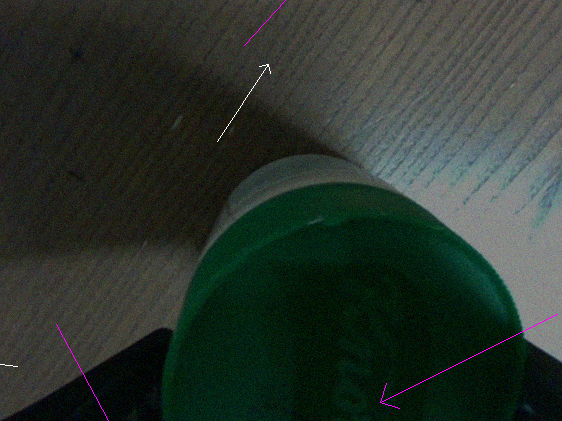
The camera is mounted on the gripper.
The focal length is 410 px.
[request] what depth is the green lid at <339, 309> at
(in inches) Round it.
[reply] 3 inches
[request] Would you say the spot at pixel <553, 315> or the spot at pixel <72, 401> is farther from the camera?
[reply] The spot at pixel <553, 315>
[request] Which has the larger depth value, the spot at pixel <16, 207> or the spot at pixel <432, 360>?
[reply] The spot at pixel <16, 207>
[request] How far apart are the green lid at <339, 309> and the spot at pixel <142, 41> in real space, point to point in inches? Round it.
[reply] 4 inches
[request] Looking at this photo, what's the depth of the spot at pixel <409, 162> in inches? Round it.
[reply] 6 inches
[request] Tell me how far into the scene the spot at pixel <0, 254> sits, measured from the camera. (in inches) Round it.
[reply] 6 inches
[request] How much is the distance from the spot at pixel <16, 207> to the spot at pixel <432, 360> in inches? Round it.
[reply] 5 inches
